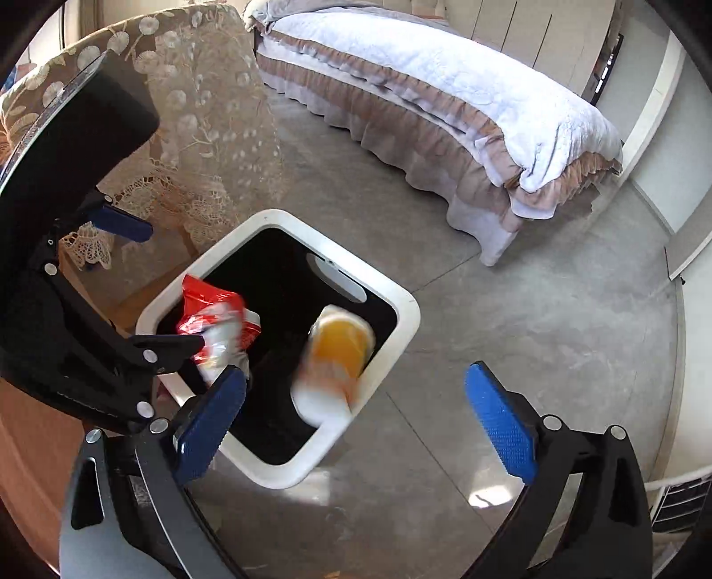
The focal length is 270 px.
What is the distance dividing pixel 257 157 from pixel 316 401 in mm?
421

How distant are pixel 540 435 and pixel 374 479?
1.418 ft

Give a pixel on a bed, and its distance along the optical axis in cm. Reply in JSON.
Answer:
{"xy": [445, 98], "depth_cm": 48.0}

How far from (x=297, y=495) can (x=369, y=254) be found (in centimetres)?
52.6

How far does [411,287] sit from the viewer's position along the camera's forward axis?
60.2 cm

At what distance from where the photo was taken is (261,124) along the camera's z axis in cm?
37.8

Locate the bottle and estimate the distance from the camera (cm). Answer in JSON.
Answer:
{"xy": [338, 356], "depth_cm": 20.7}

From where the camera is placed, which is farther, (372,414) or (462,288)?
(462,288)

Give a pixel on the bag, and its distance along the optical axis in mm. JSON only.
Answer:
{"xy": [214, 316], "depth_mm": 170}

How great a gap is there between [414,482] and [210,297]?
44.6 centimetres

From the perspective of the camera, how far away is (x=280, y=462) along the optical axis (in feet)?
0.55

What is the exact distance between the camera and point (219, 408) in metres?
0.08

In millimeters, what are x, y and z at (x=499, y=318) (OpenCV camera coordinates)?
(343, 61, 582)

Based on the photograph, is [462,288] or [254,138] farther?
[462,288]

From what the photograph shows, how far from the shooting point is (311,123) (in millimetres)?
984

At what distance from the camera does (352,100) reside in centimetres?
77.5

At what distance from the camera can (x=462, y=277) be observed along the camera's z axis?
63.0 cm

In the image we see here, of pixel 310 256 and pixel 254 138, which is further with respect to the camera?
pixel 254 138

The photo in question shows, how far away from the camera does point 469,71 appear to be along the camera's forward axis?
0.40m

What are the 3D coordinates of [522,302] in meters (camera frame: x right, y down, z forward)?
(0.433, 0.025, 0.614)
